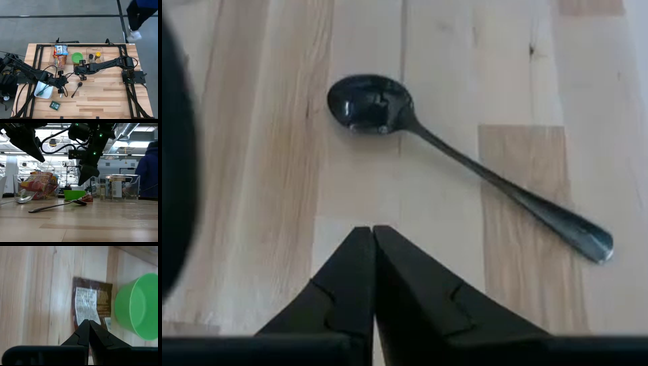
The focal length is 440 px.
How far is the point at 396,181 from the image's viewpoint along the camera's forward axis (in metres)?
0.241

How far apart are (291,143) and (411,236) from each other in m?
0.086

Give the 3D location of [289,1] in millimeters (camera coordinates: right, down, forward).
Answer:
(-77, -120, 277)

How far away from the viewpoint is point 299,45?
0.267 meters

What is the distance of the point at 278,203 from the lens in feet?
0.767

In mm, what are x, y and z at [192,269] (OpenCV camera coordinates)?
(-114, 46, 220)

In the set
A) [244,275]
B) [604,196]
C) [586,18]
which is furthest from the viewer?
[586,18]

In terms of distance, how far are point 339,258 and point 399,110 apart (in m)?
0.165

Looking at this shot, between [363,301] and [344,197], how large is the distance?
0.560ft

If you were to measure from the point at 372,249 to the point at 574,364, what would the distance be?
0.057 meters

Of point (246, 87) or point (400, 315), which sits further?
point (246, 87)

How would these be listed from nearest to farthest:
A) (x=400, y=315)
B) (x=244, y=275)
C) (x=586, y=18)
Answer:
1. (x=400, y=315)
2. (x=244, y=275)
3. (x=586, y=18)

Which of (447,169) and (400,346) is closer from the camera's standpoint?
(400,346)

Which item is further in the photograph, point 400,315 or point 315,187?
point 315,187

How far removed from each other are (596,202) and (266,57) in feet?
0.675

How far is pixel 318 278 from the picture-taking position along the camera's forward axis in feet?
0.247

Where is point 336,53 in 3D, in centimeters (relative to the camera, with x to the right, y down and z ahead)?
(-4.3, -8.1, 26.6)

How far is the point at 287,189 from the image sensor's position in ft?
0.776

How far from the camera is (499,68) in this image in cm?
26.6

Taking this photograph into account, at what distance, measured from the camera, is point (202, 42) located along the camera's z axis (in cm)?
26.6

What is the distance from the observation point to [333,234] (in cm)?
23.0

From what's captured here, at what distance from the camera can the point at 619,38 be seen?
27.5 centimetres

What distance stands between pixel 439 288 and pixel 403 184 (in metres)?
0.167
